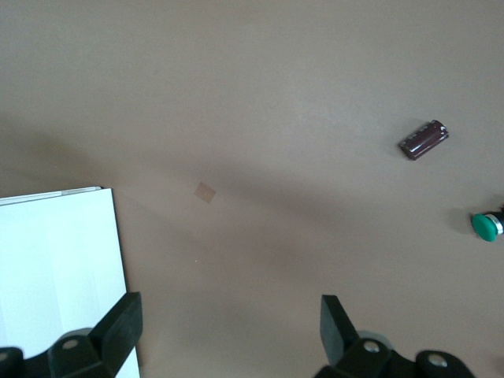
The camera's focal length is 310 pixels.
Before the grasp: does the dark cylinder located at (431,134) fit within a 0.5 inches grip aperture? no
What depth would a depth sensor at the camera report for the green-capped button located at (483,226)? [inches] 15.6 inches
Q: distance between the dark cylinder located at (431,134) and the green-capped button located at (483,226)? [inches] 5.6 inches
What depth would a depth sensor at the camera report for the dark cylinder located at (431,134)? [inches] 15.3 inches
